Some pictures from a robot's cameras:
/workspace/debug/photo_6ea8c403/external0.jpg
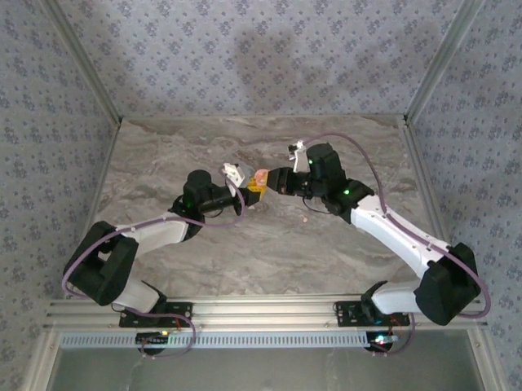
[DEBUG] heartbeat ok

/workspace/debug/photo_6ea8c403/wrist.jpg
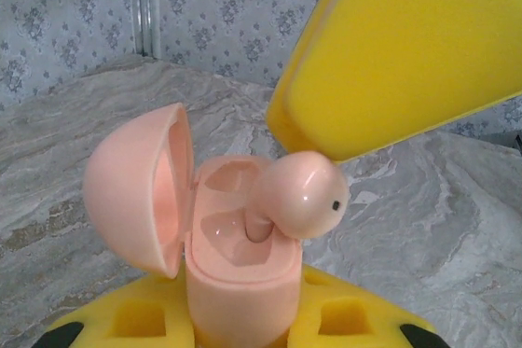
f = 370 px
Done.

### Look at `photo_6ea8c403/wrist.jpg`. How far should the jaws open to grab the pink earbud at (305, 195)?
1.7 cm.

